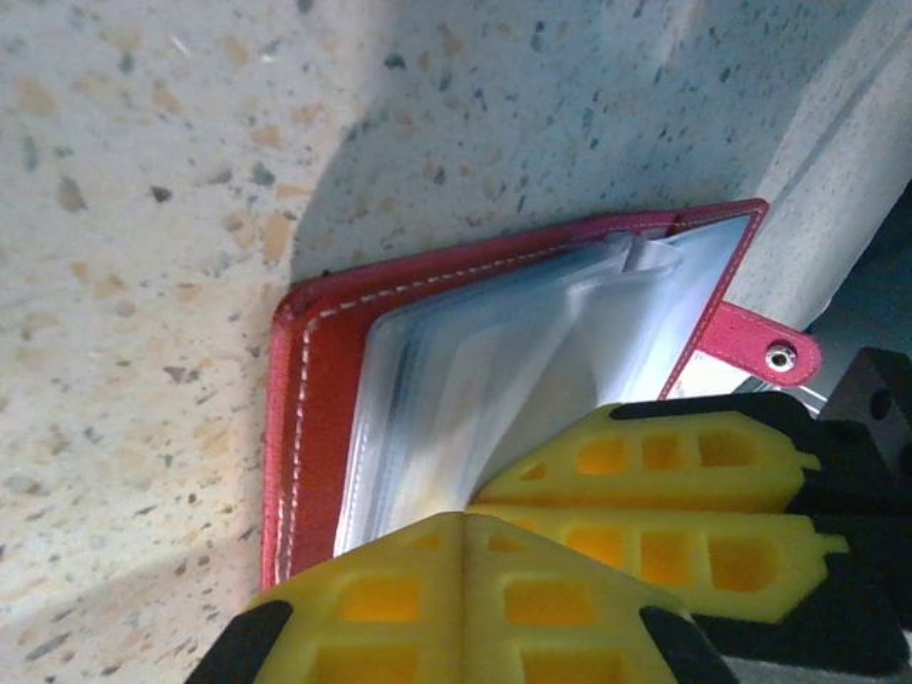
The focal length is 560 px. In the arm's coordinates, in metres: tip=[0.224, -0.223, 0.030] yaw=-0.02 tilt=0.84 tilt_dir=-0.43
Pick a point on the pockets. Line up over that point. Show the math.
Pockets: at (492, 368)
Spot straight below the gripper: (419, 503)
Offset right in the picture ≈ 0.019 m
Offset up in the picture ≈ 0.020 m
Picture right, in the arm's axes = (cos(yaw), sin(yaw)) = (cos(-0.02), sin(-0.02)) = (1.000, -0.020)
Picture up, in the arm's axes = (-sin(yaw), cos(yaw)) = (0.020, 1.000)
Move = offset right * picture right + offset up * picture up = 0.019 * (1.000, -0.020) + 0.020 * (0.020, 1.000) = (0.019, 0.020) m
New position = tip + move = (0.224, -0.223) + (0.019, 0.020) = (0.243, -0.203) m
Length of the move = sqrt(0.019^2 + 0.020^2) = 0.028 m
Lined up already (within 0.02 m)? 0.028 >= 0.02, so no
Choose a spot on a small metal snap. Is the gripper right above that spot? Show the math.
Small metal snap: at (780, 356)
Spot straight below the gripper: (419, 503)
Offset right in the picture ≈ 0.154 m
Offset up in the picture ≈ -0.058 m, ignoring height (the point only appears above the landing spot because of the viewpoint)
Picture right, in the arm's axes = (cos(yaw), sin(yaw)) = (cos(-0.02), sin(-0.02)) = (1.000, -0.020)
Picture up, in the arm's axes = (-sin(yaw), cos(yaw)) = (0.020, 1.000)
Move = offset right * picture right + offset up * picture up = 0.154 * (1.000, -0.020) + (-0.058) * (0.020, 1.000) = (0.153, -0.061) m
New position = tip + move = (0.224, -0.223) + (0.153, -0.061) = (0.377, -0.284) m
Length of the move = sqrt(0.153^2 + (-0.061)^2) = 0.165 m
Lined up (within 0.02 m)? 0.165 >= 0.02, so no
